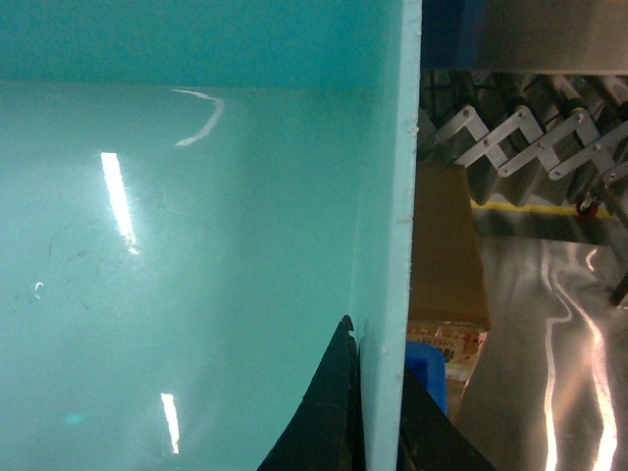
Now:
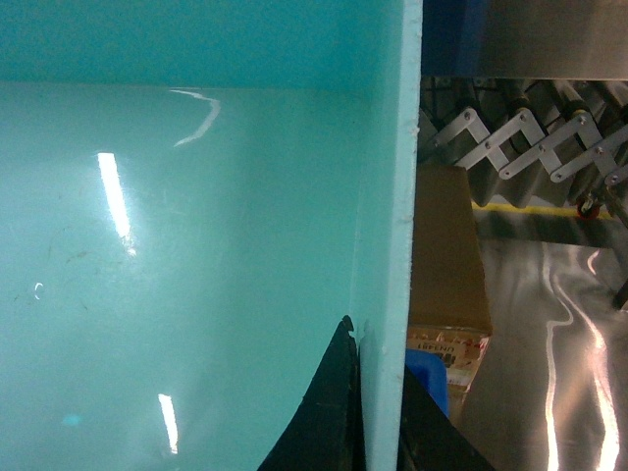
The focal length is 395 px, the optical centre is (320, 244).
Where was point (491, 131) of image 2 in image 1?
[490, 129]
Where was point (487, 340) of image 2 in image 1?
[485, 334]
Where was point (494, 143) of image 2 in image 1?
[492, 141]
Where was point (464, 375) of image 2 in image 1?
[463, 370]
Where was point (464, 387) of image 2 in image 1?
[463, 382]
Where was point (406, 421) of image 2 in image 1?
on the gripper
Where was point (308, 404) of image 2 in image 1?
on the gripper
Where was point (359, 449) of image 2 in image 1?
on the gripper
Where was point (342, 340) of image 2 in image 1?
on the gripper
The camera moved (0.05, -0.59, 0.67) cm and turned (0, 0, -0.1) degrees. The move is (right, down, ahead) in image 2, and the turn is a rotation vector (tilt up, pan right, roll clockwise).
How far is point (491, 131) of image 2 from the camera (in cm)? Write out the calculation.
In image 1: (490, 129)
Lens distortion: small
With the camera's turn undone = (490, 129) rotated by (0, 0, 0.1) degrees = (490, 129)
Disparity in y = 129 - 131 = -2 px, too small to triangulate
Depth by eye ≈ 93.5 cm
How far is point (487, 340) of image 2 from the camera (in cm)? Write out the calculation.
In image 1: (485, 334)
Lens distortion: small
With the camera's turn undone = (485, 334) rotated by (0, 0, 0.1) degrees = (485, 334)
Disparity in y = 334 - 340 = -6 px, too small to triangulate
Depth by eye ≈ 75.6 cm
